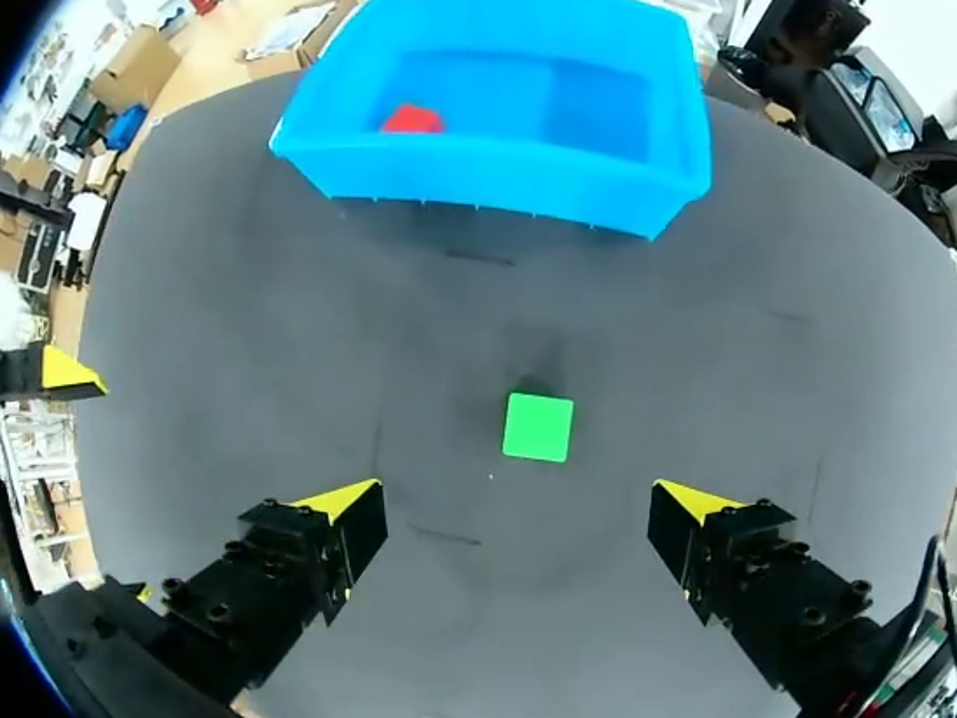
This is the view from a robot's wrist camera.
[request] Any idea how wide the green cube at (538, 428) is (centimeters)? Answer in JSON.
[reply] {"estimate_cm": 2.9}
[request] Estimate the real-world distance between the red cube at (411, 119) and the green cube at (538, 428). Measure in centimeters. Answer in JSON.
[reply] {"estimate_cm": 18.8}
